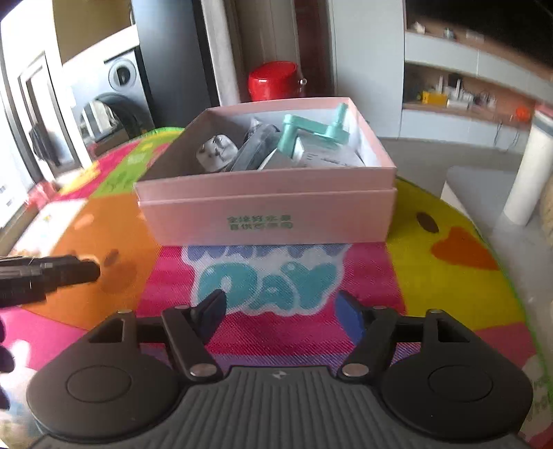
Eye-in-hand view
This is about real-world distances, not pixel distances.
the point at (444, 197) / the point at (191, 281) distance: 57.2 centimetres
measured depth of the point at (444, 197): 51.4 centimetres
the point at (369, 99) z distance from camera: 140.2 centimetres
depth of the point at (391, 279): 16.9 centimetres
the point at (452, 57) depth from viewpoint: 108.4 centimetres
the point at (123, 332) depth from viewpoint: 6.8 centimetres
